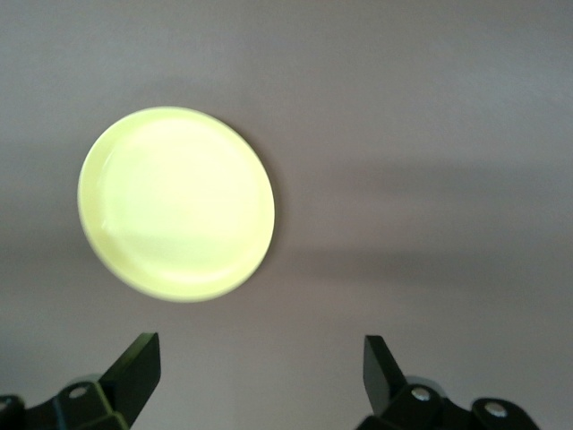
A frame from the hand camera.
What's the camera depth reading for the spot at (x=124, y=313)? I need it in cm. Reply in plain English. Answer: 37.5 centimeters or so.
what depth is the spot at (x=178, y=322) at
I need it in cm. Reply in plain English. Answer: Estimated at 37.4 centimeters.
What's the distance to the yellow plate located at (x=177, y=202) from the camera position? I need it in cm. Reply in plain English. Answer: Roughly 33.5 centimeters.
